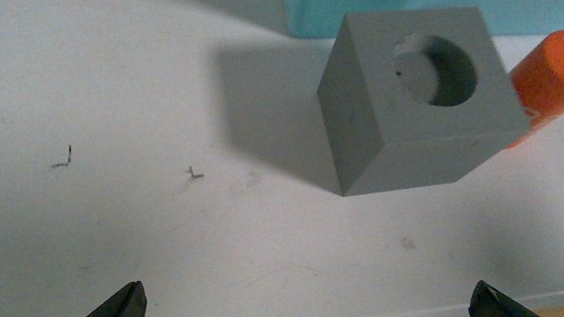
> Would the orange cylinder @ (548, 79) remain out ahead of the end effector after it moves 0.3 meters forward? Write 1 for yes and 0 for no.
0
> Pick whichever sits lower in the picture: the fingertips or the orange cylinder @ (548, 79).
The fingertips.
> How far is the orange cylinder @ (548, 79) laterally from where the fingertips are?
Right by 16.2 centimeters.
